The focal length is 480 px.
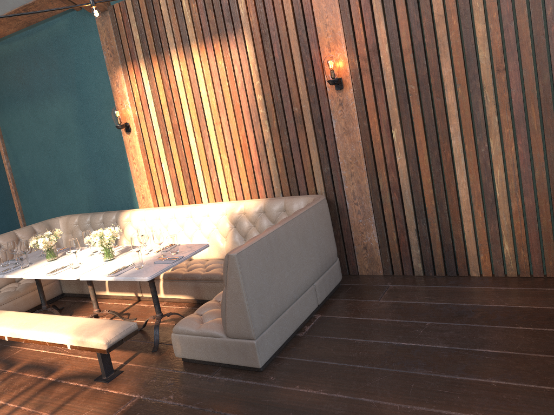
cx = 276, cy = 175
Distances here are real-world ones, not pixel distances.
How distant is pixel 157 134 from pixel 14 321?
7.96 ft

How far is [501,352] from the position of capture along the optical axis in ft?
9.72

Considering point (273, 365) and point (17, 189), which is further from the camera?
point (17, 189)

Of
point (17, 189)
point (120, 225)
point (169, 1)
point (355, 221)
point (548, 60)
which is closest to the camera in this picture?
point (548, 60)

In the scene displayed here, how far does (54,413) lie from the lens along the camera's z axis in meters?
3.23

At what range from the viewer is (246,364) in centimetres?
325

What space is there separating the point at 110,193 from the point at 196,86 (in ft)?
6.81

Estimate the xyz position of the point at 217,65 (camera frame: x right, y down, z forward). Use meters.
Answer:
(-0.62, -1.14, 4.97)

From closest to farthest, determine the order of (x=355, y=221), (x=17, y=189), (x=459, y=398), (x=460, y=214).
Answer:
(x=459, y=398)
(x=460, y=214)
(x=355, y=221)
(x=17, y=189)

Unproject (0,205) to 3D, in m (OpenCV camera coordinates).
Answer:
(-4.07, 0.44, 7.04)

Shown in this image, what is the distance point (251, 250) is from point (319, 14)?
2305 mm

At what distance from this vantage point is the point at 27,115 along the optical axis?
6.72 meters

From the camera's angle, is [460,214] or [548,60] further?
[460,214]

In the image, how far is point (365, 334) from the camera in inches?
138

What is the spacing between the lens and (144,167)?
5741 millimetres

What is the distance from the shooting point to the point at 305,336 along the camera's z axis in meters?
3.63

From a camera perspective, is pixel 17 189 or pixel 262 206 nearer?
pixel 262 206

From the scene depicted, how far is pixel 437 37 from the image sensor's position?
387 centimetres

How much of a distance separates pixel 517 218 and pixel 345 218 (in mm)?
1481

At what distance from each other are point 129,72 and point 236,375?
3714 millimetres

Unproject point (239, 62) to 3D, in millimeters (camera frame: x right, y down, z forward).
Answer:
(-372, -1135, 4811)

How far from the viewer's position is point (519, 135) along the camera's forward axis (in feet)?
12.2

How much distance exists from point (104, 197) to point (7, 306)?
173cm
